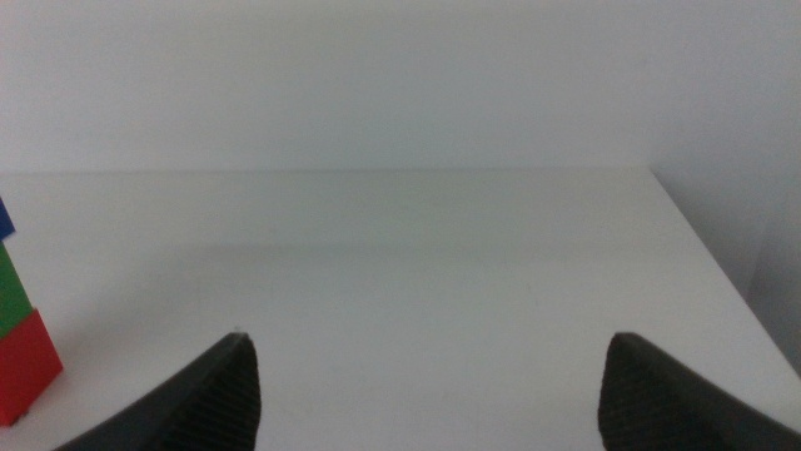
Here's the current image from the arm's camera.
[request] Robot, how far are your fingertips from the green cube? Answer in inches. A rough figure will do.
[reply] 13
